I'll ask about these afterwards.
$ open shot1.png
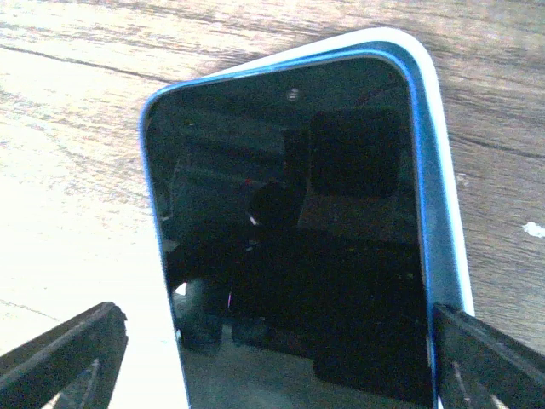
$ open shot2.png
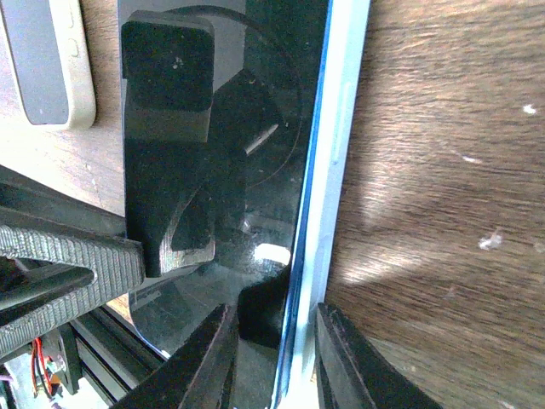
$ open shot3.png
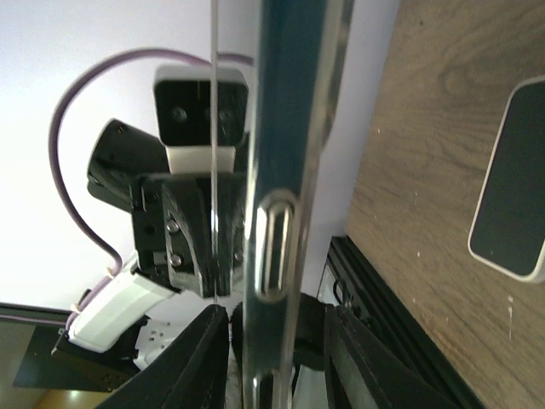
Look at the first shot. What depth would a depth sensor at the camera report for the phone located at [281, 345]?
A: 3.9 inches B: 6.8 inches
A
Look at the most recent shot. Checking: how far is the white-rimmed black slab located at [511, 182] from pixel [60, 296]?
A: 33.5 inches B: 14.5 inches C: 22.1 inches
A
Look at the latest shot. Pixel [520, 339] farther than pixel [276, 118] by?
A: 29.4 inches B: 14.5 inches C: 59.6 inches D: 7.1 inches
D
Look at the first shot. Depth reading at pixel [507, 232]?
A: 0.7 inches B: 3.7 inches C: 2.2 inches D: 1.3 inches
B
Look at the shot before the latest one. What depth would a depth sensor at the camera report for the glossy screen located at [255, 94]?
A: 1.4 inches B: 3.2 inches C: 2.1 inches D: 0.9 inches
B
